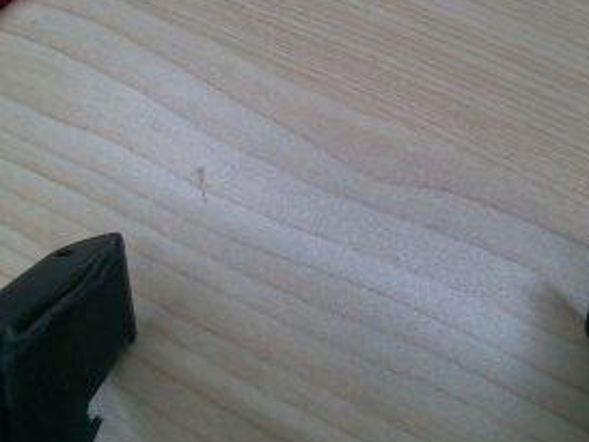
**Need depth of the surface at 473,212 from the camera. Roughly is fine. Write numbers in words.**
One hundred six millimetres

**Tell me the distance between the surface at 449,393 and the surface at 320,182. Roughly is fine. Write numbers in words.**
Fifty-four millimetres

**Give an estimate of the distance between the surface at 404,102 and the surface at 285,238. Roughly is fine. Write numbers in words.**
Forty-nine millimetres

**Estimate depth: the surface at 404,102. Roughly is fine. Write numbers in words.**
One hundred twenty millimetres

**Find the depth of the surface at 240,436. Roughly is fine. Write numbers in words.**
Eighty-nine millimetres

